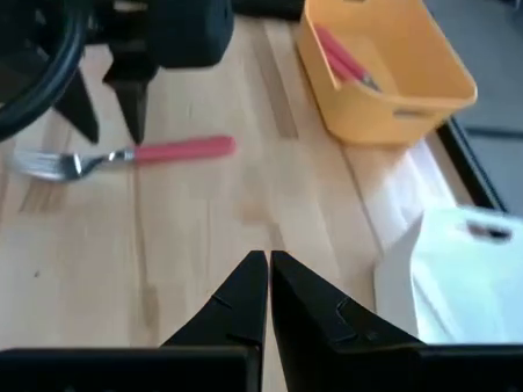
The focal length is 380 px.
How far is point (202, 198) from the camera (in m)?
0.33
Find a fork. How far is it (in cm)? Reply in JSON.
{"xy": [51, 167], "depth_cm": 30.6}
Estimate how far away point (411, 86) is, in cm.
44.8
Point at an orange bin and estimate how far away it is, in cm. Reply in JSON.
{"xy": [386, 30], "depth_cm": 47.9}
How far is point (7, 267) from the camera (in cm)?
25.9
